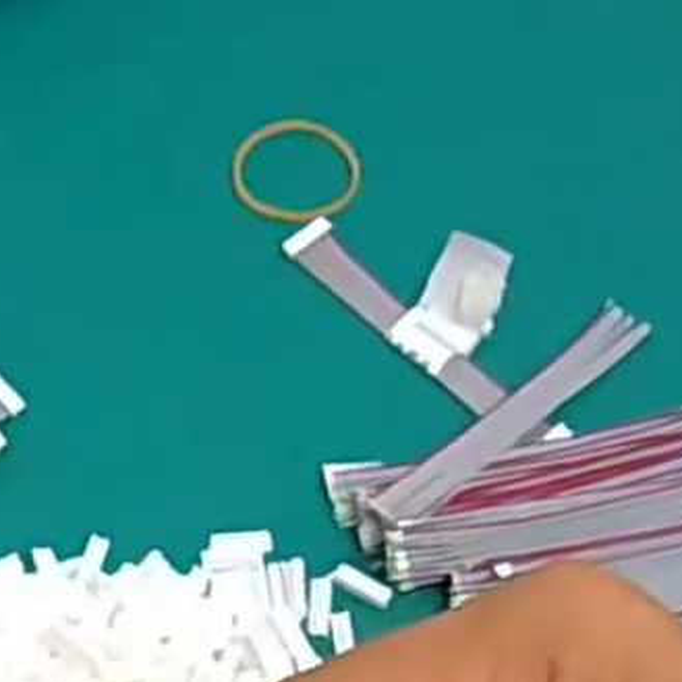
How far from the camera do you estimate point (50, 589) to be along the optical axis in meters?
0.318

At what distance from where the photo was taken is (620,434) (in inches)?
13.69

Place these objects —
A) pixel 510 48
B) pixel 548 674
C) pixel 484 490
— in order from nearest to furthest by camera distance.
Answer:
pixel 548 674 → pixel 484 490 → pixel 510 48

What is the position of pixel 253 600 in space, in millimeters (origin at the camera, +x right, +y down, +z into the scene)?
(-19, 57, 321)

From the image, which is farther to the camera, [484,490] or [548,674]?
[484,490]

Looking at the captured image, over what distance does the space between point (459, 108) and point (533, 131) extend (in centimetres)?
2.6

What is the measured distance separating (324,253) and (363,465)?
0.066 m

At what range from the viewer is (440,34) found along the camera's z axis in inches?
19.99

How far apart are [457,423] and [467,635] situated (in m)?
0.148

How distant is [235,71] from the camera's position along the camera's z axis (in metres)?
0.516

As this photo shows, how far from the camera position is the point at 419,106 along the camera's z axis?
51.3cm

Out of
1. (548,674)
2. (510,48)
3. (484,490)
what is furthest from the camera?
(510,48)

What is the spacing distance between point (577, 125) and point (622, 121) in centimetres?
1.5

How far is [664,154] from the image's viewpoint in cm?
50.3

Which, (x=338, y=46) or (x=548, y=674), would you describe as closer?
(x=548, y=674)

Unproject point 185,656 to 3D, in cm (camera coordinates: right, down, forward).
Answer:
(-3.3, 6.7, 30.8)

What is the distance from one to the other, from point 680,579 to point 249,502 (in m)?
0.099

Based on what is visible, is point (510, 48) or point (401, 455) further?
point (510, 48)

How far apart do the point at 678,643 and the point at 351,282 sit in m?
0.188

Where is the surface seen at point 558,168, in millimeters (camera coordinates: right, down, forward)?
(74, -58, 514)

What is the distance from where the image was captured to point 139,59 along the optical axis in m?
0.514

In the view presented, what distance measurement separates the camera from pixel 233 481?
347mm

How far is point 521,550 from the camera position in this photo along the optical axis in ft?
1.073
